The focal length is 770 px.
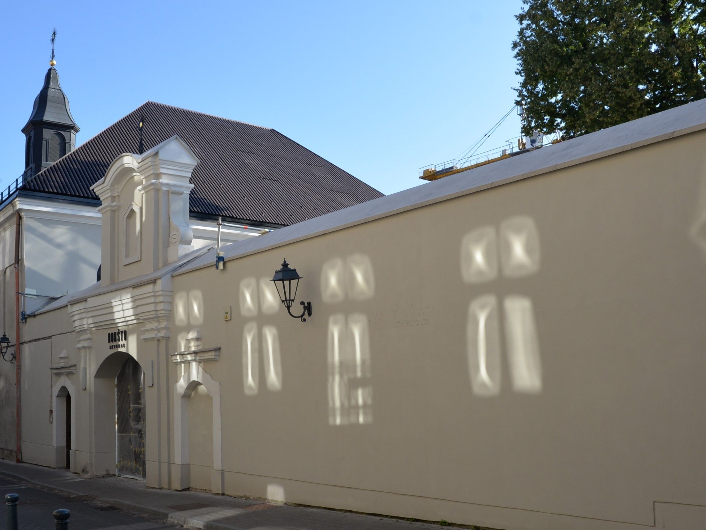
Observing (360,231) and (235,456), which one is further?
(235,456)

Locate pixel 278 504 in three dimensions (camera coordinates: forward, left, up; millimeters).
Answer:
(11840, 1144, -3657)

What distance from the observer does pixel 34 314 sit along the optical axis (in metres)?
22.9

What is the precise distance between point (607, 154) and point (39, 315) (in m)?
19.1

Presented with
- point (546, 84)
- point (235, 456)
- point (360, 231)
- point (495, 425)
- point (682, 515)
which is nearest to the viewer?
point (682, 515)

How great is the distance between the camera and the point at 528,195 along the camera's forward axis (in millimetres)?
8219

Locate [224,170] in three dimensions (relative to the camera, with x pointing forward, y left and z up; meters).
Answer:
(28.89, 4.85, 3.58)

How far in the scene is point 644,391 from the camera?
278 inches

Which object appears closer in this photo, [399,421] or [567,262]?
[567,262]

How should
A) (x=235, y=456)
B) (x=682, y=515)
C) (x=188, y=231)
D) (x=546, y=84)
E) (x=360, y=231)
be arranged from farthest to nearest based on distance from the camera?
(x=546, y=84), (x=188, y=231), (x=235, y=456), (x=360, y=231), (x=682, y=515)

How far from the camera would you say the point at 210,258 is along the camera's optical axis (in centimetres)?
1438

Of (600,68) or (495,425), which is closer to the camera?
(495,425)

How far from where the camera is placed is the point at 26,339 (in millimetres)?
23560

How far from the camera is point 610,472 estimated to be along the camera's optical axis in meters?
7.26

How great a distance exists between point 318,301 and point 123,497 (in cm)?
588

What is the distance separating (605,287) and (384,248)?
3.42m

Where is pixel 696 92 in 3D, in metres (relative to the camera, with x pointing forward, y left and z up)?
(17.53, -7.85, 3.94)

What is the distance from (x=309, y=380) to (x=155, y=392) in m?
5.16

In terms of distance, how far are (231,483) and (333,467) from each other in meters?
3.15

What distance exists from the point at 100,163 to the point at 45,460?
1006cm

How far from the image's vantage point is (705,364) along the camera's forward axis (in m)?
6.61

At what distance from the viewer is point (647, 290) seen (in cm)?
709

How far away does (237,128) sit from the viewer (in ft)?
107
